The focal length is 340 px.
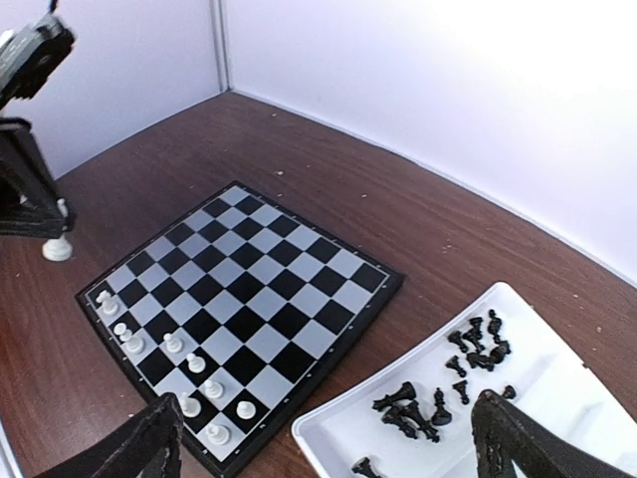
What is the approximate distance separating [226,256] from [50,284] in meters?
0.266

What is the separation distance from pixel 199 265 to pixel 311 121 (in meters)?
0.401

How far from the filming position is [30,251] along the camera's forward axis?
392mm

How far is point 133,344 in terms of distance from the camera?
29.0 centimetres

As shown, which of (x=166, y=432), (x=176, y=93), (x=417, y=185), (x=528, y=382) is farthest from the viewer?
(x=176, y=93)

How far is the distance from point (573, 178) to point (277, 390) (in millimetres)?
491

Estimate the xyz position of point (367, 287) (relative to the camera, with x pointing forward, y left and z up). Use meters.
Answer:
(0.360, -0.048, -0.054)

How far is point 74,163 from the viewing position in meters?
0.575

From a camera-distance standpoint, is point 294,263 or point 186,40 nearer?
point 294,263

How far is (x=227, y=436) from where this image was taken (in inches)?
9.50

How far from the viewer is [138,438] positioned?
0.065 m

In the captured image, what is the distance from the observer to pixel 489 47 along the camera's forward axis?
0.393m

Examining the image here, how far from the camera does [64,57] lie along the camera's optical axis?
147mm

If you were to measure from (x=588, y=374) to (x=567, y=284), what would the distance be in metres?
0.167

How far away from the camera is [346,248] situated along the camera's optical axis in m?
0.397

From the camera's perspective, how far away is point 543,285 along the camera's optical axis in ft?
1.257

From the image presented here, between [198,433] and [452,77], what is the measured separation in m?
0.560

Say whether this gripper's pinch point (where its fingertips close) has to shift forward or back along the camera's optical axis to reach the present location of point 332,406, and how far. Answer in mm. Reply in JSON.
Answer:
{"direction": "forward", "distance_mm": 160}

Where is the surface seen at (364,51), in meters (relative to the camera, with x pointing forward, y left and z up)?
(0.528, -0.072, 0.324)

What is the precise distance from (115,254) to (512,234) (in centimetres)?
56.2

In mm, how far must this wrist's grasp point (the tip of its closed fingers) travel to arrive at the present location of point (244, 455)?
202

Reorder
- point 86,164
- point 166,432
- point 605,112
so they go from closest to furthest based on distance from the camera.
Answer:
point 166,432 → point 605,112 → point 86,164

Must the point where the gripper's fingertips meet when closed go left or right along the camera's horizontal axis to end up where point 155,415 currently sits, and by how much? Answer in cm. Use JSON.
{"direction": "left", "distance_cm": 4.8}

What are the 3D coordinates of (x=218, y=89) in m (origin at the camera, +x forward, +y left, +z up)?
(0.813, 0.279, 0.393)

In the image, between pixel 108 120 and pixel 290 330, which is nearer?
pixel 290 330

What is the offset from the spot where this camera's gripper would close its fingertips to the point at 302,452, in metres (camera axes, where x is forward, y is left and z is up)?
(0.160, 0.020, -0.133)

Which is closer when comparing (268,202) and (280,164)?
(268,202)
